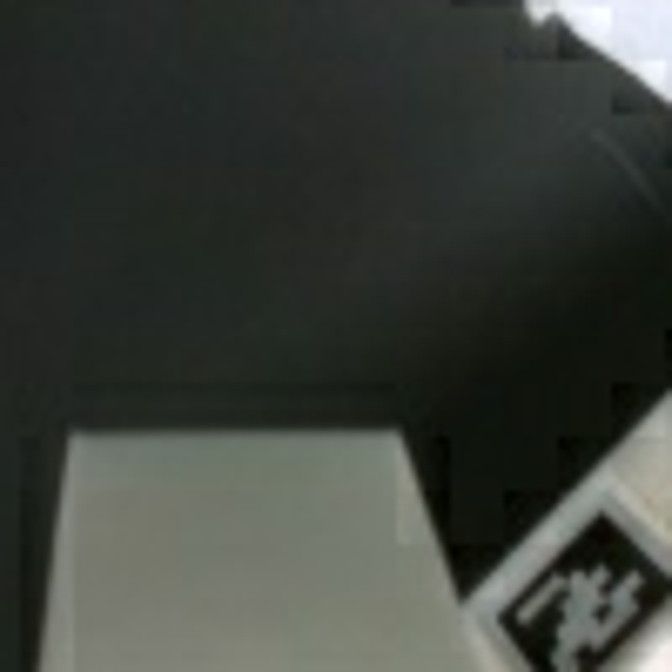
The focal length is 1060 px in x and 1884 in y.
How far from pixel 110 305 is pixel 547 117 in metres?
0.077

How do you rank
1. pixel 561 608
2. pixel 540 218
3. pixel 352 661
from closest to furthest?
pixel 352 661
pixel 561 608
pixel 540 218

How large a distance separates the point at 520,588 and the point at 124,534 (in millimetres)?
99

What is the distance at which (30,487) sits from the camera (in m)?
0.181

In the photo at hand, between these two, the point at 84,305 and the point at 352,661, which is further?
the point at 84,305

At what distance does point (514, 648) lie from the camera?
0.170m

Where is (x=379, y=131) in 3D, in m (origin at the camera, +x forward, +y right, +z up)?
(0.184, 0.007, 0.020)

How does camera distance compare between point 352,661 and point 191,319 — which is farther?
point 191,319

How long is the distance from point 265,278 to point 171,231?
17 millimetres

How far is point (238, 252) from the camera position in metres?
0.182

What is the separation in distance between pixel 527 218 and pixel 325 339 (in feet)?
0.121

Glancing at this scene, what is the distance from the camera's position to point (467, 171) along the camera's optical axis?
0.616ft

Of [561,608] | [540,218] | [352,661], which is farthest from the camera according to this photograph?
[540,218]

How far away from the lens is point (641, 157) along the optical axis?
0.634ft

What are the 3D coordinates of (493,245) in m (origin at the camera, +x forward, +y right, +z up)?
(0.191, 0.027, 0.009)

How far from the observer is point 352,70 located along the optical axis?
0.182 meters

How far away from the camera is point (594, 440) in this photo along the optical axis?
7.85 inches

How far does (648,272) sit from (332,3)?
0.206ft

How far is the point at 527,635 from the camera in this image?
171 millimetres

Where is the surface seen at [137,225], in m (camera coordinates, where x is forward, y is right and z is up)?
(0.178, -0.034, 0.011)

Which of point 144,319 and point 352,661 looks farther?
point 144,319

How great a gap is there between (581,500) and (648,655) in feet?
0.099

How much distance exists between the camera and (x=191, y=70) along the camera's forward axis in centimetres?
17.6
